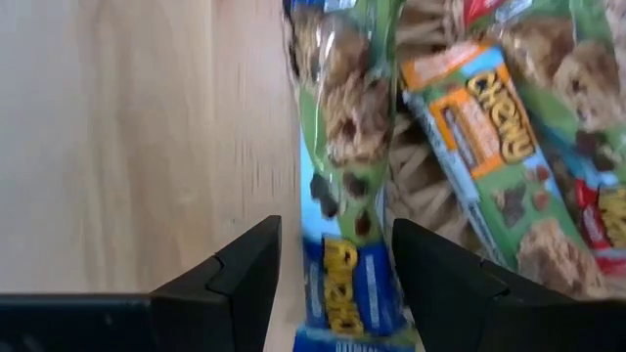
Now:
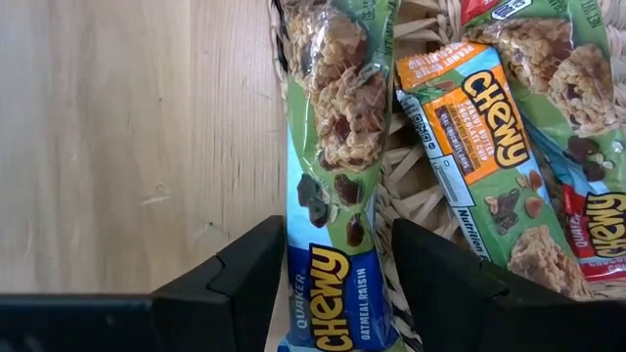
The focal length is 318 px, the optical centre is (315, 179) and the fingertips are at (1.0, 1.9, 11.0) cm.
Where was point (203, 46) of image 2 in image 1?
[224, 60]
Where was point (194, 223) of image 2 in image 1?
[219, 220]
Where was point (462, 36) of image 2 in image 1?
[466, 37]
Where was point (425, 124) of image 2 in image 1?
[431, 123]
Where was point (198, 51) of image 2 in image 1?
[218, 64]
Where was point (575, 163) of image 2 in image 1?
[584, 157]
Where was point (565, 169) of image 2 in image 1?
[577, 162]
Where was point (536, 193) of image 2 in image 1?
[543, 186]
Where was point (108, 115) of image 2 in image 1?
[143, 127]
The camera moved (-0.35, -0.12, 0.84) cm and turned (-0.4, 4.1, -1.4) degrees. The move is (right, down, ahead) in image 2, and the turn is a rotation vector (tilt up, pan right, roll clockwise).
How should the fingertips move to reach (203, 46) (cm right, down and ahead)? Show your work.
Same point in image 1: (224, 60)
Lens distortion: small
Without the rotation = (224, 60) rotated by (0.4, -4.1, 1.4) degrees = (202, 52)
Shift in y = 52 − 46 = 6 px, too small to triangulate
Estimated depth ≈ 10.2 cm
Right of the camera = (x − centre x) × depth ÷ focal length = (203 − 315) × 10.2 ÷ 318 = -3.6 cm
Down from the camera = (y − centre y) × depth ÷ focal length = (46 − 179) × 10.2 ÷ 318 = -4.3 cm
From the fingertips = (right, down, depth) − fingertips = (-3.6, -4.3, 10.2) − (1.0, 1.9, 11.0) = (-4.6, -6.2, -0.8) cm
Would the fingertips close on that exact spot? no
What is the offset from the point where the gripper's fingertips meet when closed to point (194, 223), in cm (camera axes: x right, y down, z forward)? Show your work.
Same point in image 1: (219, 220)
Lens distortion: small
Without the rotation = (219, 220) rotated by (0.4, -4.1, 1.4) degrees = (193, 216)
Shift in y = 216 − 223 = -7 px, too small to triangulate
Estimated depth ≈ 10.1 cm
Right of the camera = (x − centre x) × depth ÷ focal length = (194 − 315) × 10.1 ÷ 318 = -3.8 cm
Down from the camera = (y − centre y) × depth ÷ focal length = (223 − 179) × 10.1 ÷ 318 = 1.4 cm
From the fingertips = (right, down, depth) − fingertips = (-3.8, 1.4, 10.1) − (1.0, 1.9, 11.0) = (-4.8, -0.5, -0.9) cm
Would the fingertips close on that exact spot? maybe
